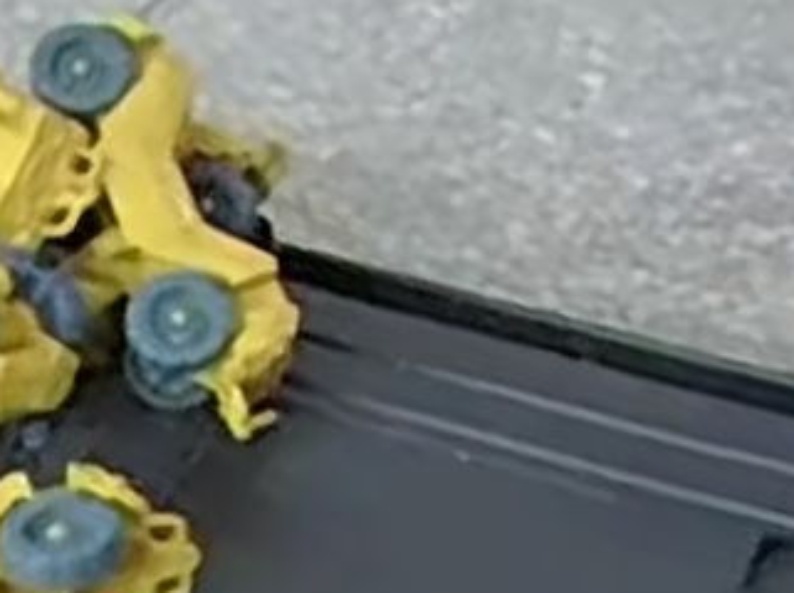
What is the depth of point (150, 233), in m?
0.713
